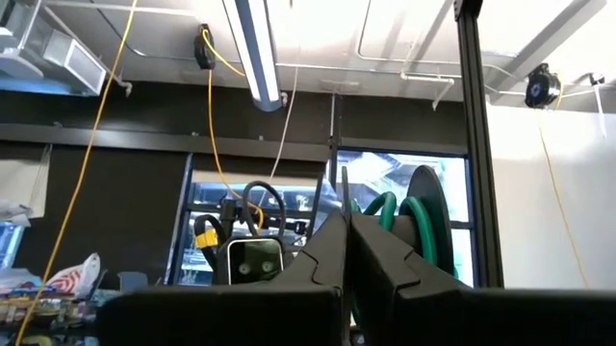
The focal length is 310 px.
Of point [336, 220] and point [332, 42], which has the smaller depth?
Answer:
point [336, 220]
Depth to point [453, 120], please. Answer in cm.
Answer:
360
what depth is point [50, 43] at
Answer in cm.
Answer:
268
Tell me which of point [403, 14] and point [228, 271] is more distant from the lens.
Answer:
point [403, 14]
